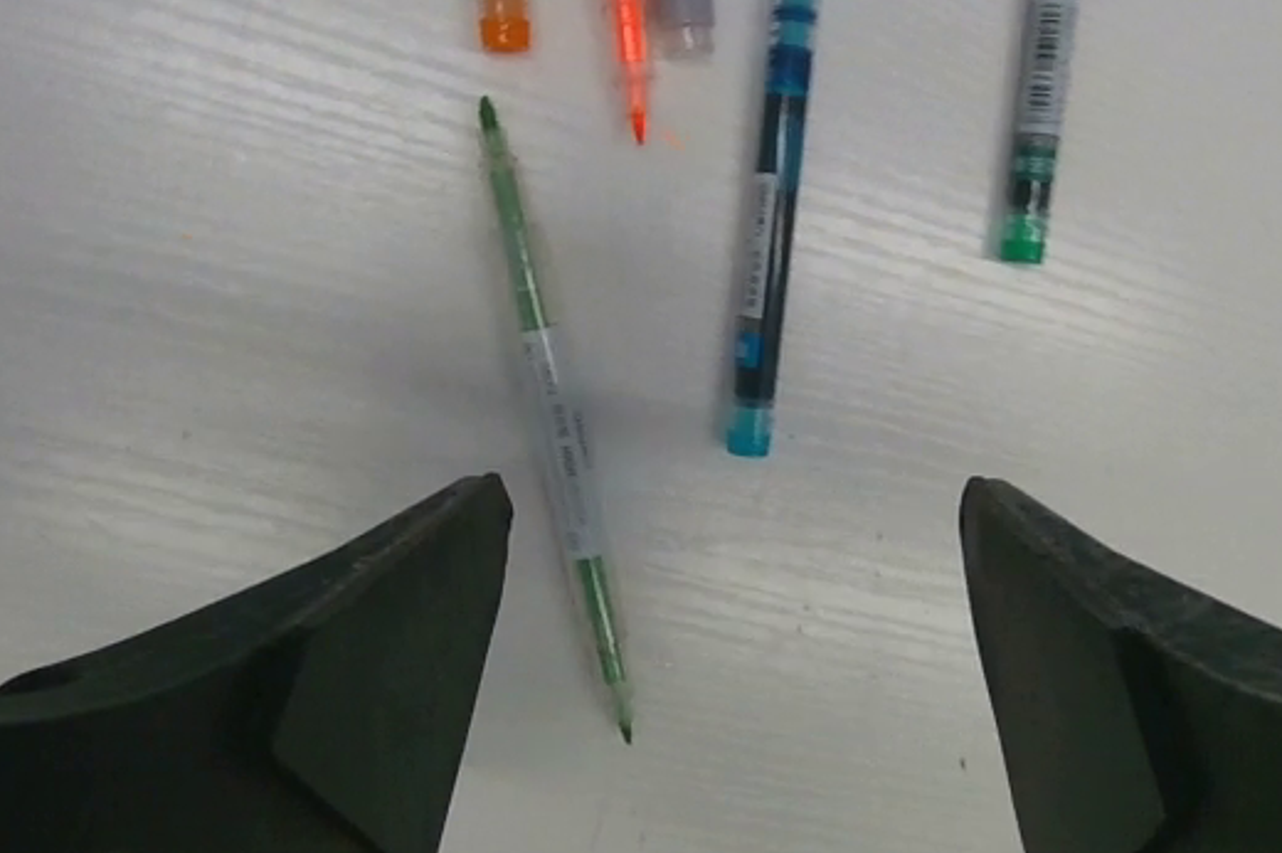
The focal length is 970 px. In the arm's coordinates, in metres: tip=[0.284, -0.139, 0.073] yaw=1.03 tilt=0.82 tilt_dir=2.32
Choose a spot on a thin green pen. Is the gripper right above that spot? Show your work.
Thin green pen: at (548, 415)
Going straight down, the gripper lands at: (665, 439)
Gap right in the image ≈ -0.024 m
Gap up in the image ≈ 0.005 m
Image right, in the arm's axes = (cos(yaw), sin(yaw)) = (cos(1.03), sin(1.03)) = (0.515, 0.857)
Image up, in the arm's axes = (-sin(yaw), cos(yaw)) = (-0.857, 0.515)
Move = gap right × image right + gap up × image up = -0.024 × (0.515, 0.857) + 0.005 × (-0.857, 0.515) = (-0.017, -0.018) m
New position = tip + move = (0.284, -0.139) + (-0.017, -0.018) = (0.267, -0.157) m
Distance to move = √((-0.017)² + (-0.018)²) = 0.025 m
Lined up (within 0.02 m)? 0.025 ≥ 0.02, so no
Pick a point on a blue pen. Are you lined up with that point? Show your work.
Blue pen: at (770, 193)
Going straight down, the gripper lands at: (665, 439)
Gap right in the image ≈ 0.022 m
Gap up in the image ≈ 0.051 m
Image right, in the arm's axes = (cos(yaw), sin(yaw)) = (cos(1.03), sin(1.03)) = (0.515, 0.857)
Image up, in the arm's axes = (-sin(yaw), cos(yaw)) = (-0.857, 0.515)
Move = gap right × image right + gap up × image up = 0.022 × (0.515, 0.857) + 0.051 × (-0.857, 0.515) = (-0.032, 0.045) m
New position = tip + move = (0.284, -0.139) + (-0.032, 0.045) = (0.252, -0.094) m
Distance to move = √((-0.032)² + 0.045²) = 0.055 m
Lined up (within 0.02 m)? 0.055 ≥ 0.02, so no
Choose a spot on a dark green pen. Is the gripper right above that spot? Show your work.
Dark green pen: at (1046, 33)
Going straight down, the gripper lands at: (665, 439)
Gap right in the image ≈ 0.083 m
Gap up in the image ≈ 0.086 m
Image right, in the arm's axes = (cos(yaw), sin(yaw)) = (cos(1.03), sin(1.03)) = (0.515, 0.857)
Image up, in the arm's axes = (-sin(yaw), cos(yaw)) = (-0.857, 0.515)
Move = gap right × image right + gap up × image up = 0.083 × (0.515, 0.857) + 0.086 × (-0.857, 0.515) = (-0.031, 0.115) m
New position = tip + move = (0.284, -0.139) + (-0.031, 0.115) = (0.253, -0.024) m
Distance to move = √((-0.031)² + 0.115²) = 0.119 m
Lined up (within 0.02 m)? 0.119 ≥ 0.02, so no
